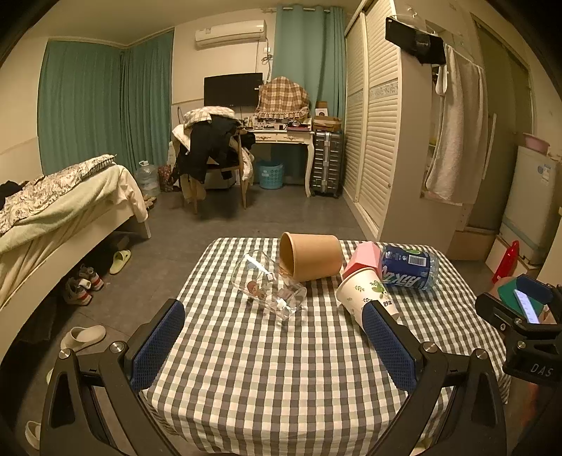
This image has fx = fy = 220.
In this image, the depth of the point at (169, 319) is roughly 8.9 cm.
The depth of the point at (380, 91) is 115.1 cm.
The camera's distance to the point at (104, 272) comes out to 108.5 cm.
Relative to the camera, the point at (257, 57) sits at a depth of 188.7 cm.
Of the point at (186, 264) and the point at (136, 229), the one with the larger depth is the point at (136, 229).
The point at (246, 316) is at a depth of 29.9 cm.
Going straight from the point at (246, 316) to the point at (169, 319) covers 22.3 cm.
